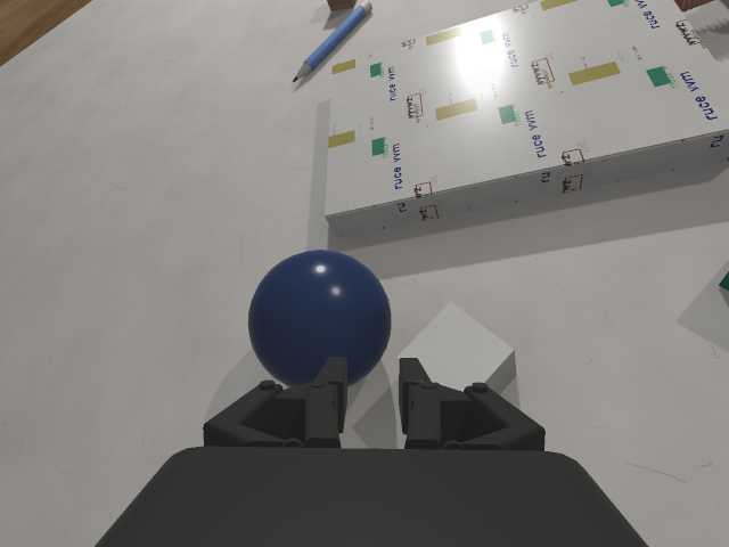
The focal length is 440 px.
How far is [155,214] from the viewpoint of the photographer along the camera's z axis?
0.34 metres

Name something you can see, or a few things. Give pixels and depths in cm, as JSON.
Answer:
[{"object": "pen", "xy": [334, 39], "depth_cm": 37.7}, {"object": "block", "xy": [463, 352], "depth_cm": 17.9}, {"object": "ball", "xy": [319, 317], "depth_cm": 17.6}]

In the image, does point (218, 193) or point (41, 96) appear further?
point (41, 96)

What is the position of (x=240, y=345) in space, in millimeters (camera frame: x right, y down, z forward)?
(-72, 42, 257)

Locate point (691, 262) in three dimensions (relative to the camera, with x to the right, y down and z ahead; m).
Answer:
(0.150, -0.005, 0.202)

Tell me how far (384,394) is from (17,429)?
0.24 m

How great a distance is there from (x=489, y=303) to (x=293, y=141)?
200 mm

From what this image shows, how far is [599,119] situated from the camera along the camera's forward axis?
231 millimetres

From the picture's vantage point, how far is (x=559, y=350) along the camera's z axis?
0.659 feet

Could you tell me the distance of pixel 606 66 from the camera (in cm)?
24.8

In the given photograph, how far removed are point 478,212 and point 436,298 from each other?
0.190ft

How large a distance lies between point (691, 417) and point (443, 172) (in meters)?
0.16

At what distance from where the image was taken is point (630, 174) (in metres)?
0.23

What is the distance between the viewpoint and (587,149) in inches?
8.82

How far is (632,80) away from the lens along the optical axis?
0.778 feet

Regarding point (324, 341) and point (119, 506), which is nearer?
point (324, 341)

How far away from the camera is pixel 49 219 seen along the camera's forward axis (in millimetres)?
390

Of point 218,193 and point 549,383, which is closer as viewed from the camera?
point 549,383
